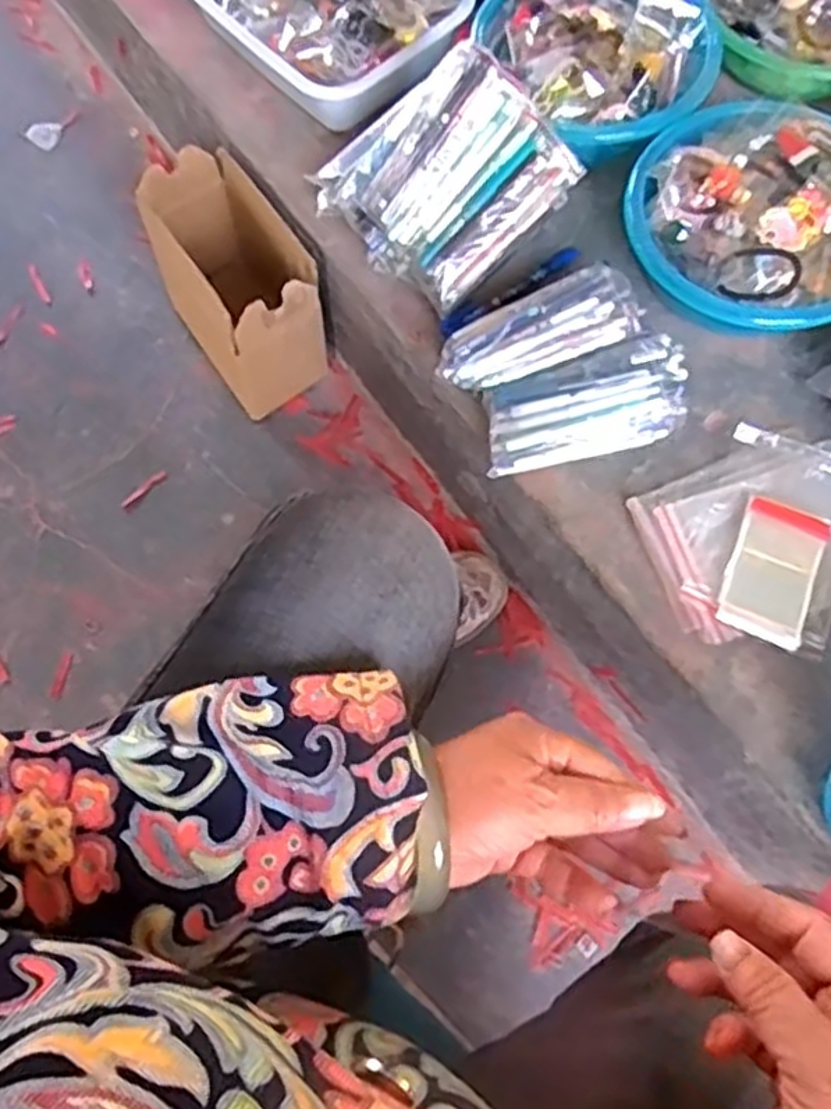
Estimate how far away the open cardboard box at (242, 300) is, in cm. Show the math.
Endpoints: (153, 164), (309, 389)
True span: about 29.7 cm
Apparent span = sqrt((309 - 153)^2 + (389 - 164)^2) = 274 px
Focal length: about 870 px
Distance = focal length * true span / apparent span = 870 * 29.7 / 274 = 94.3 cm
